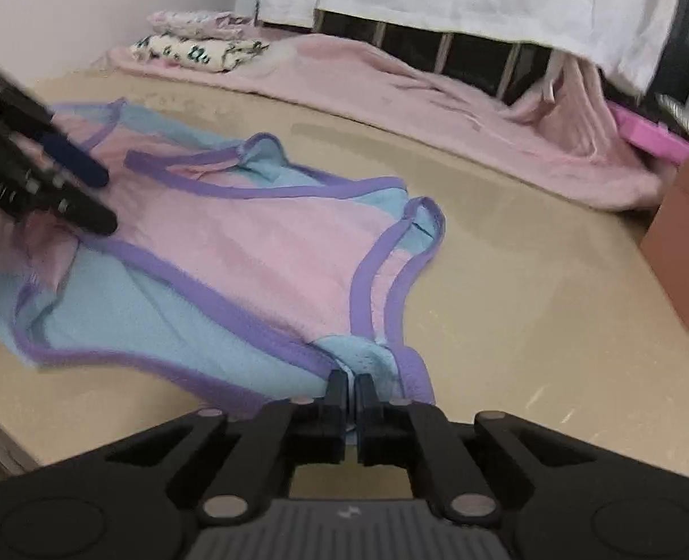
How far does the spot at (309, 122) lie from the point of view of this shot (cm)? 47.5
Camera distance of the spot at (688, 385) (cm)? 22.5
If I'm looking through this camera, how far away is the spot at (54, 283) (cm)? 17.8
Kindly provide the distance between the spot at (688, 385) and the spot at (472, 118). I need it in cm. 53.7
whats closer to the camera the spot at (598, 231) or the spot at (472, 118) spot at (598, 231)
